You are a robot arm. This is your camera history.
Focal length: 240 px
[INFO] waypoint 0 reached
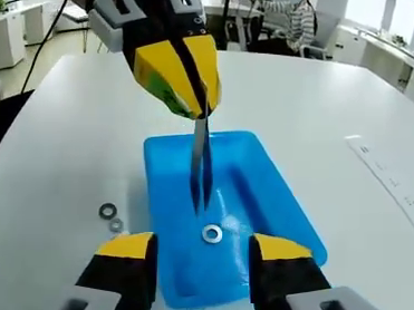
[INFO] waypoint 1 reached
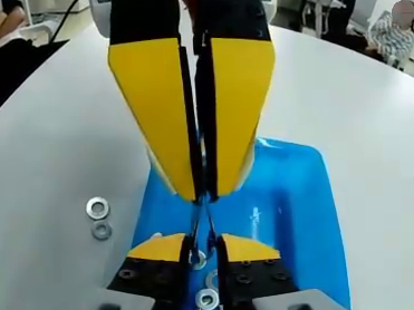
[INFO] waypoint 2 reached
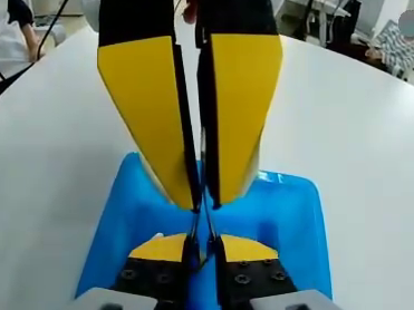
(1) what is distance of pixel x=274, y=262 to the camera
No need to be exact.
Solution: about 8 centimetres
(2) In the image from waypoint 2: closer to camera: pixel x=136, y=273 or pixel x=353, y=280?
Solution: pixel x=136, y=273
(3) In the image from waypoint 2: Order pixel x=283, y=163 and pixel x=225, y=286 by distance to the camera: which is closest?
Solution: pixel x=225, y=286
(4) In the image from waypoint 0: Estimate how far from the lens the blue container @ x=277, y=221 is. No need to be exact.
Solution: about 21 centimetres
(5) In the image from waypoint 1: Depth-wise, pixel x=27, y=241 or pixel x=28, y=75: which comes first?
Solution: pixel x=27, y=241
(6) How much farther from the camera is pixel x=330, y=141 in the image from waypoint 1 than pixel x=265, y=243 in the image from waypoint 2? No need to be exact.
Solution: 10 centimetres
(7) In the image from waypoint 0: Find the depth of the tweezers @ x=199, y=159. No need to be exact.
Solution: about 15 centimetres
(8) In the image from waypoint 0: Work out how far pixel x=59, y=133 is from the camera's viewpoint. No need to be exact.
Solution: about 30 centimetres
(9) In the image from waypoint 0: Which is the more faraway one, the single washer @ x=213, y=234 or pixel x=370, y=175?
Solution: pixel x=370, y=175
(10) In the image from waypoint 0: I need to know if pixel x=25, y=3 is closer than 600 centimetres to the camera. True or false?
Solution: true
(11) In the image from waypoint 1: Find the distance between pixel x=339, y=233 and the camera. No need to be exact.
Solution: about 13 centimetres
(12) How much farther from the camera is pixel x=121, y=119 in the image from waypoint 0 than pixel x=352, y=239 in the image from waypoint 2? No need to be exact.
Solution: 17 centimetres
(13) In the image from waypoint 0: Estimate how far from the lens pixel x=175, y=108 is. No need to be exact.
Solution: about 13 centimetres
